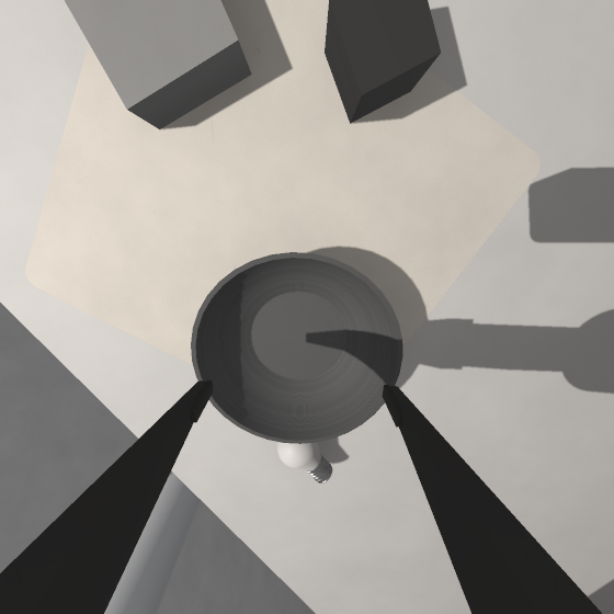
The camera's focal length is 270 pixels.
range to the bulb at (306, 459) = 19.9 centimetres
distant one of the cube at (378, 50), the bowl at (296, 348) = The bowl
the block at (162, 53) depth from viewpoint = 12.7 centimetres
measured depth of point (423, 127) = 16.2 centimetres
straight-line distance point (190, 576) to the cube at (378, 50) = 81.6 centimetres
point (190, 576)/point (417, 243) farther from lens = Point (190, 576)
